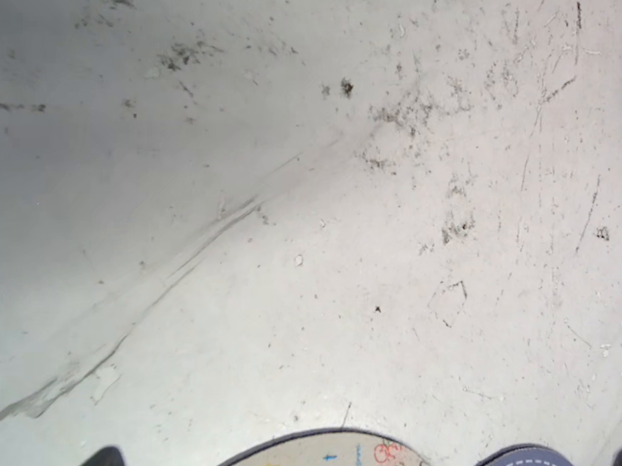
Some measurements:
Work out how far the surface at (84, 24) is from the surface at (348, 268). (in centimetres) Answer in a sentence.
Taking depth into account, the surface at (84, 24) and the surface at (348, 268) are 12.6 centimetres apart.
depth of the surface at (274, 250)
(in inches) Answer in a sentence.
From where the picture was taken, the surface at (274, 250) is about 7.6 inches away.
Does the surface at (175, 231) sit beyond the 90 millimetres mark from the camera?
yep
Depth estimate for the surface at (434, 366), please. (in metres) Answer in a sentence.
In this image, the depth of the surface at (434, 366) is roughly 0.227 metres.
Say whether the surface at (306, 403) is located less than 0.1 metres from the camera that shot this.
nope
